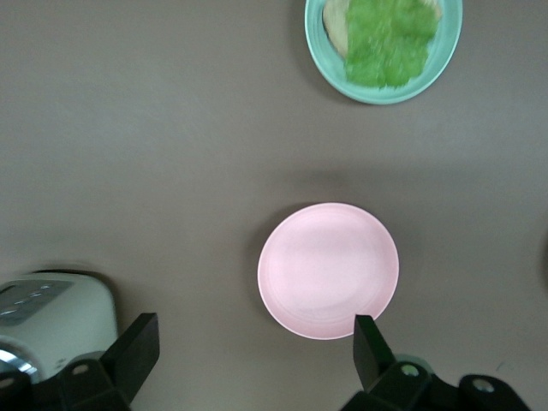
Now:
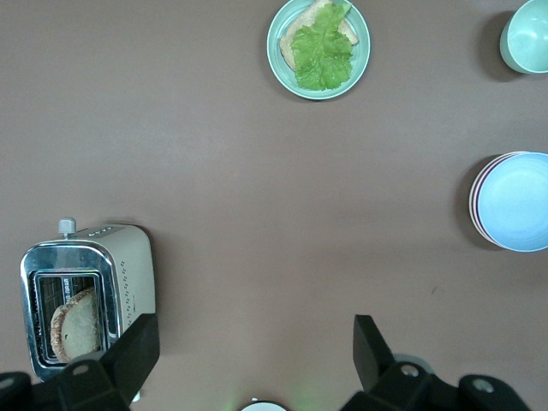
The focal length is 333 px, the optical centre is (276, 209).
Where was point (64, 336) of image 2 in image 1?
out of view
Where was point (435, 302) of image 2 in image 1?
hidden
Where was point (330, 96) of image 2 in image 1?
[392, 99]
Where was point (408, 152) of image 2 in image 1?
[489, 185]
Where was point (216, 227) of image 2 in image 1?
[211, 278]
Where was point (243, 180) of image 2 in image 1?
[254, 214]
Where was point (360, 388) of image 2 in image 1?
on the gripper
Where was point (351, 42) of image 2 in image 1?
[436, 16]
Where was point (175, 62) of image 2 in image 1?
[156, 29]
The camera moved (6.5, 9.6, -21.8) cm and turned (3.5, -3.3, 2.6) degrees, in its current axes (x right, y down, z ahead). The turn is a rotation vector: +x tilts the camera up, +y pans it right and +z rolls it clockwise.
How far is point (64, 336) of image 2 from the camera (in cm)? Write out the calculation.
In image 1: out of view, so can't triangulate
Estimated depth ~ 49.8 cm
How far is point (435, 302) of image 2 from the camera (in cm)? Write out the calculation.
In image 1: hidden, so can't triangulate
Estimated depth ~ 72.3 cm
